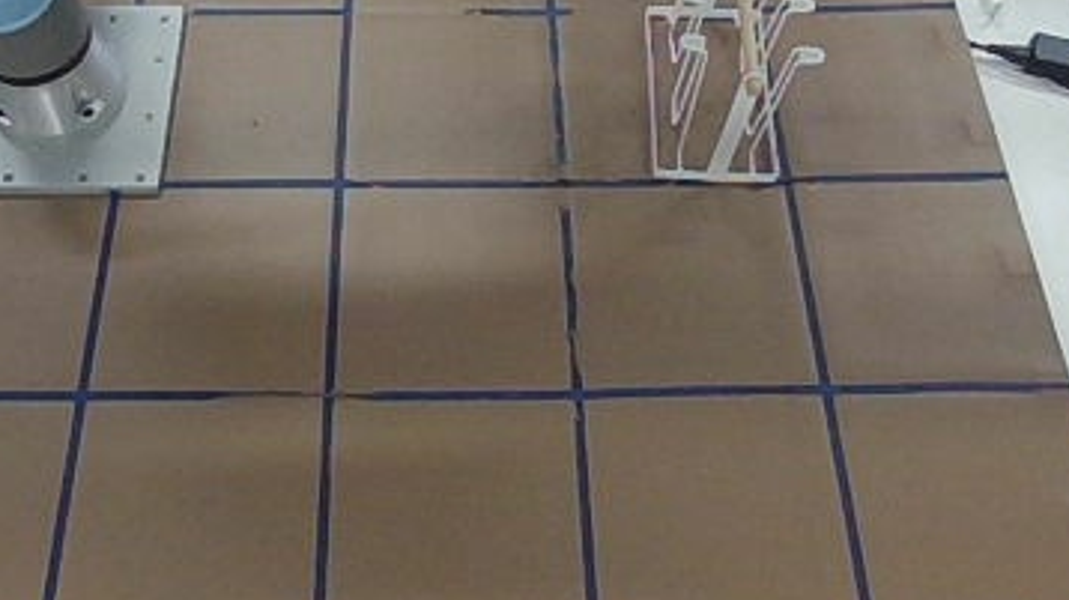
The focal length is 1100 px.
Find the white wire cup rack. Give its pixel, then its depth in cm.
(715, 85), 123.4 cm
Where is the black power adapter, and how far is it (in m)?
(1058, 55), 1.334 m
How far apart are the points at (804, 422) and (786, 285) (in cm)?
14.7
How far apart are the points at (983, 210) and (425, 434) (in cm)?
63.2
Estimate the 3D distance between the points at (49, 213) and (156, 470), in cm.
31.6
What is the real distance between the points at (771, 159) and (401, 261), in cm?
41.5
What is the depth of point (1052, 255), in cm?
121.4
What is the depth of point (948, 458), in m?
1.026
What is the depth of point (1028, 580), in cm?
97.0
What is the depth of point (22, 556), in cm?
98.8
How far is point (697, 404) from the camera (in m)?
1.055
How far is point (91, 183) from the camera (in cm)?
117.9
